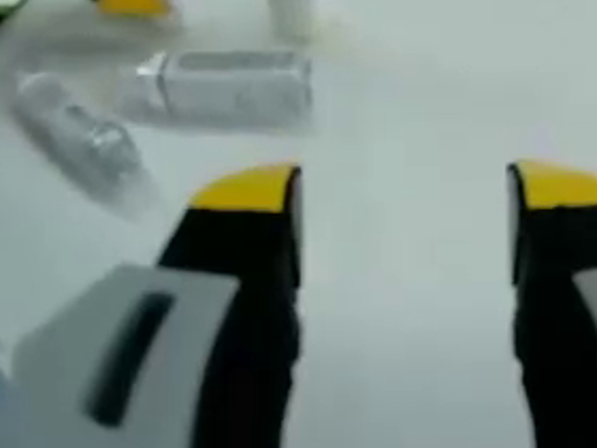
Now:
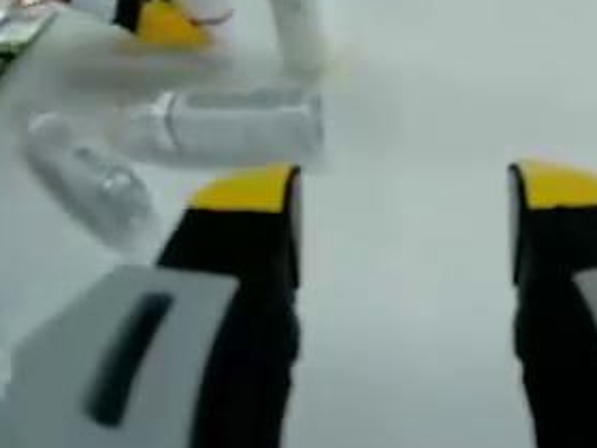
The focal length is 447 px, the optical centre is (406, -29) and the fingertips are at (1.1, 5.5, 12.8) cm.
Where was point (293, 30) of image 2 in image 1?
out of view
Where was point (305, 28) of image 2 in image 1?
out of view
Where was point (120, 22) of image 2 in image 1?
out of view
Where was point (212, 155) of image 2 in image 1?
[203, 117]
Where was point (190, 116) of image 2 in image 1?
[182, 77]
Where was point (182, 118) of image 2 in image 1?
[174, 79]
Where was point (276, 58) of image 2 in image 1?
[267, 23]
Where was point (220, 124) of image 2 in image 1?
[212, 86]
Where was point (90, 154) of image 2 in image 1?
[81, 112]
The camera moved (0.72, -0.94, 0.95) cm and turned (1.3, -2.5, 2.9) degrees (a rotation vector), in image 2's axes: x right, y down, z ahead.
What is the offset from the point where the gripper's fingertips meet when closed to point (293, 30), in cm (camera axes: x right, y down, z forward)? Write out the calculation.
Same point in image 1: out of view, so can't triangulate
Estimated depth ~ 26.7 cm
Right of the camera ~ -7.0 cm
Down from the camera ~ 3.7 cm
From the fingertips = (right, down, depth) - fingertips = (-7.0, 3.7, 26.7) - (1.1, 5.5, 12.8) = (-8.1, -1.8, 13.9) cm
Would the fingertips close on that exact spot? no
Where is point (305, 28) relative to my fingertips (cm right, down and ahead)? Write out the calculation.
Same point in image 1: out of view, so can't triangulate
Estimated depth ~ 26.6 cm
Right of the camera = (x - centre x) * depth / focal length = (305 - 406) * 26.6 / 447 = -6.0 cm
Down from the camera = (y - centre y) * depth / focal length = (28 - (-29)) * 26.6 / 447 = 3.4 cm
From the fingertips = (right, down, depth) - fingertips = (-6.0, 3.4, 26.6) - (1.1, 5.5, 12.8) = (-7.1, -2.1, 13.8) cm
Would the fingertips close on that exact spot? no
